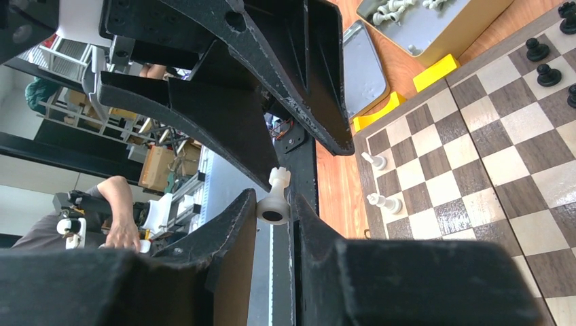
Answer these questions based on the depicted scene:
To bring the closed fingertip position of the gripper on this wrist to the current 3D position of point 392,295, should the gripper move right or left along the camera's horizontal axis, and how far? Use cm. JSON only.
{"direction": "right", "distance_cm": 1.7}

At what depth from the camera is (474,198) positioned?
0.274 meters

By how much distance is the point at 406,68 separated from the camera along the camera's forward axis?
421 millimetres

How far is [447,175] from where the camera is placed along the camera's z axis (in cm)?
30.2

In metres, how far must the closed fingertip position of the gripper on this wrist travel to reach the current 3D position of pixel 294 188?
0.410

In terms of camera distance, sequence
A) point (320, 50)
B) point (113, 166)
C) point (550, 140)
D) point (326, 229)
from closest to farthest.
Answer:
point (326, 229) → point (320, 50) → point (550, 140) → point (113, 166)

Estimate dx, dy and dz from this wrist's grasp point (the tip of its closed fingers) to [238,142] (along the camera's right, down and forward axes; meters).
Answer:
(-0.023, -0.029, 0.032)

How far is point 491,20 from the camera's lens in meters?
0.334

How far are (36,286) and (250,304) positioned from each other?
0.068m

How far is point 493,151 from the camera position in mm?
273

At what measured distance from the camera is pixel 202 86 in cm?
17.9

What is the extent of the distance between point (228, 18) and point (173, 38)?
4.1 cm

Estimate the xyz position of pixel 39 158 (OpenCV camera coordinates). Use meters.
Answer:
(-3.023, -0.034, 3.544)

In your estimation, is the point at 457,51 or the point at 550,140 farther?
the point at 457,51

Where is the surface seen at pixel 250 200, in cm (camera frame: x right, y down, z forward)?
(-1.5, 1.7, 12.6)

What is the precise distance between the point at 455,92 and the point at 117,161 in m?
4.556

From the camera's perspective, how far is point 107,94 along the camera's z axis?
0.160m

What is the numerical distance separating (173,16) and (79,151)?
4632 millimetres

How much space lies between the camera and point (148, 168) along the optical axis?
360.3 centimetres

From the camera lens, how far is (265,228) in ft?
1.923

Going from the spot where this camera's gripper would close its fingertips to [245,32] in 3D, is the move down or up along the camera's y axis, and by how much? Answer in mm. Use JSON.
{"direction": "up", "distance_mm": 73}

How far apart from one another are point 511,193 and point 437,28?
0.258 metres

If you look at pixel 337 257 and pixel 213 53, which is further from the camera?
pixel 213 53

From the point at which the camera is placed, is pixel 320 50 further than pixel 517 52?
No

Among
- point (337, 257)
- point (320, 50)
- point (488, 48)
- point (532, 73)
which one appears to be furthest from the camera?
point (488, 48)

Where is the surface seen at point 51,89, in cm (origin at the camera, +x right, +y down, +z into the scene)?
(-323.8, -99.1, 400.6)

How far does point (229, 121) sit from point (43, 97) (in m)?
4.979
